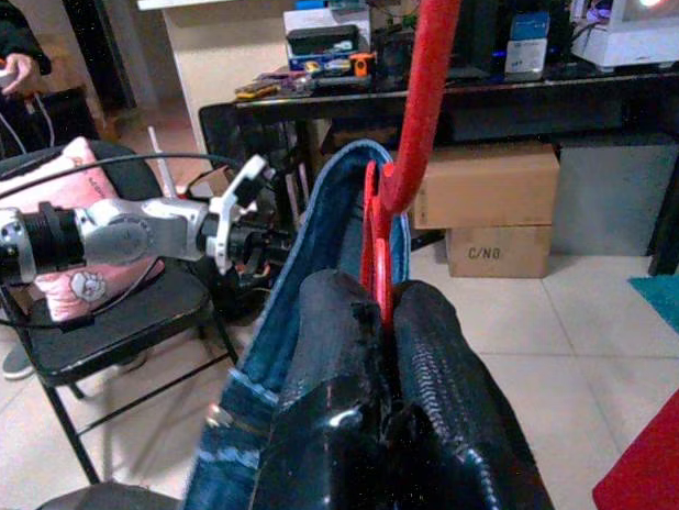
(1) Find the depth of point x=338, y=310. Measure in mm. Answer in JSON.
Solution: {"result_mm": 74}
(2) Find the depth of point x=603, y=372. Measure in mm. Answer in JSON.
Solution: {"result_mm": 1097}
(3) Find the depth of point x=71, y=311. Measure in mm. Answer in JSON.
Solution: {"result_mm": 999}
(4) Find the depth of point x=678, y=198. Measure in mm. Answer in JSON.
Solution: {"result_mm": 1277}
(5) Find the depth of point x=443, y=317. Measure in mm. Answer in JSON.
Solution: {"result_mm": 78}
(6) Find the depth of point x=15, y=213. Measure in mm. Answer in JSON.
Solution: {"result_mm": 366}
